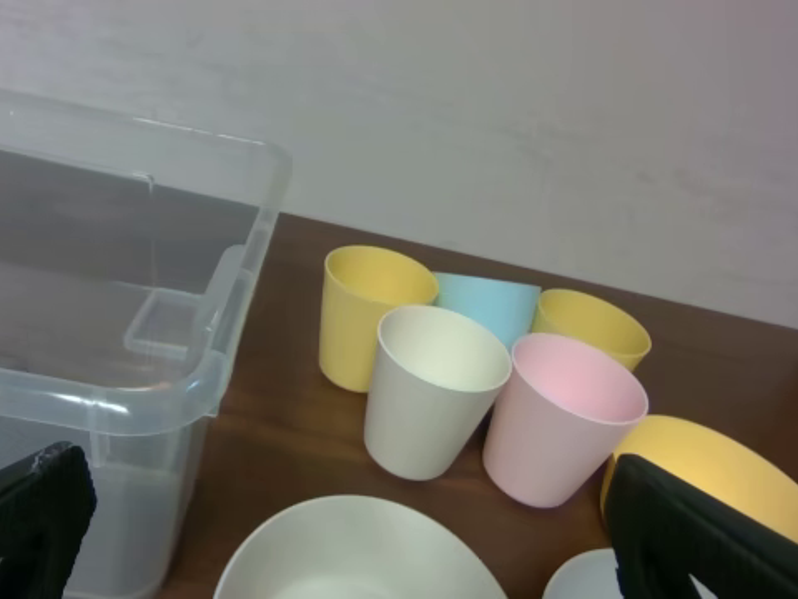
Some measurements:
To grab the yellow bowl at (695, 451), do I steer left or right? right
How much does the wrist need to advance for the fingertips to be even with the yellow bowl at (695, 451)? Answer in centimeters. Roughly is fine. 20 cm
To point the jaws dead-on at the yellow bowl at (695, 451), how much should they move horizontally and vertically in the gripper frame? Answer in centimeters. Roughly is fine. right by 23 cm, down by 16 cm
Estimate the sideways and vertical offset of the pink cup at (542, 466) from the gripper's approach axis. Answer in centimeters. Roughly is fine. right by 11 cm, down by 14 cm
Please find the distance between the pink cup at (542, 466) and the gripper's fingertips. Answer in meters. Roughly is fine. 0.24 m
